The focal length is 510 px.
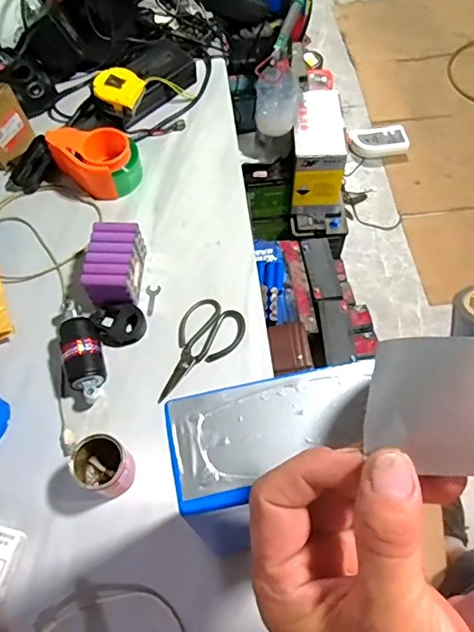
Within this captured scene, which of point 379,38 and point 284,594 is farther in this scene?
point 379,38

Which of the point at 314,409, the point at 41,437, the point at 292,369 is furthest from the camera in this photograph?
the point at 292,369

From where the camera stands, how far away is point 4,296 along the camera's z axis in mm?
758

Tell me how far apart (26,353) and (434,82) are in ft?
6.393

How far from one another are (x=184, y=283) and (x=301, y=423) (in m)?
0.500

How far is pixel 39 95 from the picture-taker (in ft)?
3.052

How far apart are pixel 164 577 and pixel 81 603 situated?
9.8 centimetres

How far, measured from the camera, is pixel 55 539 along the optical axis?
24.19 inches

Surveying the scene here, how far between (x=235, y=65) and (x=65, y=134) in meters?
0.696

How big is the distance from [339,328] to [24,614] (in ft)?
2.749

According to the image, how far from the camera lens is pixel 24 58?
923mm

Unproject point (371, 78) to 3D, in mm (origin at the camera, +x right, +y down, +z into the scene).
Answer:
(550, -969, 2068)

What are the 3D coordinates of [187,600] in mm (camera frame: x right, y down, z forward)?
(-57, 331, 590)

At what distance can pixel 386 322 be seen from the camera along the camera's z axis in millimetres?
1556

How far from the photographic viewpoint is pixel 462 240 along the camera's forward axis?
1.674 m

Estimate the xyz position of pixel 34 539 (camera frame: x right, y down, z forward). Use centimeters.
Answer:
(-24.5, 27.1, 61.3)

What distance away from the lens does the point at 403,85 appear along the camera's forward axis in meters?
2.036

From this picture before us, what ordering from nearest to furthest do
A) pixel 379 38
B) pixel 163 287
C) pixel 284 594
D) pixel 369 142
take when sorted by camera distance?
1. pixel 284 594
2. pixel 163 287
3. pixel 369 142
4. pixel 379 38

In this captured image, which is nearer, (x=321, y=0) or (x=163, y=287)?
(x=163, y=287)

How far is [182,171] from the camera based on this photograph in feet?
2.858

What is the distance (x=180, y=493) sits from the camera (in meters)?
0.290

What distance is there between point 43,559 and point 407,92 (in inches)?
80.99

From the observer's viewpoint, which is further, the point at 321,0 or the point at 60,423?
the point at 321,0
